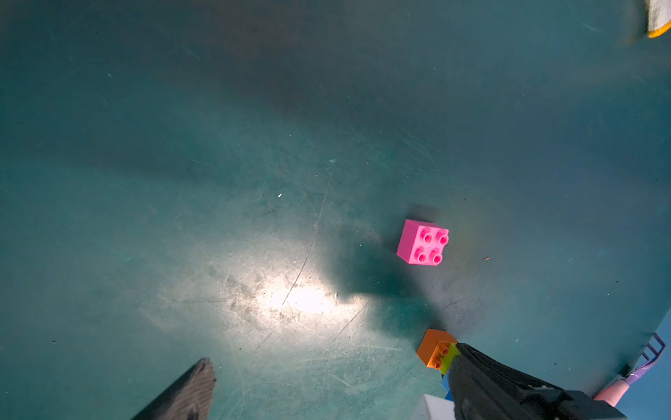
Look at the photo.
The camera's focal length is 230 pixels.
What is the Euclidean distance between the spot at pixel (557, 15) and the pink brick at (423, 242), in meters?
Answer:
0.202 m
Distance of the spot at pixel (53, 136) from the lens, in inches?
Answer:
4.8 in
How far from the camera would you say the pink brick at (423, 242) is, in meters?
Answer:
0.196 m
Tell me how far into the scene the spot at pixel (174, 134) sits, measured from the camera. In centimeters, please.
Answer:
13.8 cm
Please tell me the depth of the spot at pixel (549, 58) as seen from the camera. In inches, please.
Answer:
7.8 in
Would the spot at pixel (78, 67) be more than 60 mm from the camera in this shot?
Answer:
Yes
